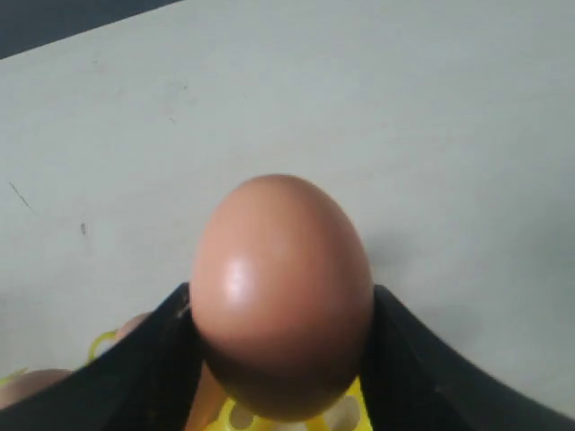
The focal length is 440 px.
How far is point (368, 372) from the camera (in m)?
0.107
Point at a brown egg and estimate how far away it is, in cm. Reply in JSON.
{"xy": [282, 287], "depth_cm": 8.8}
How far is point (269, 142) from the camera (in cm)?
28.5
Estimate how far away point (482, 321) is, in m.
0.219
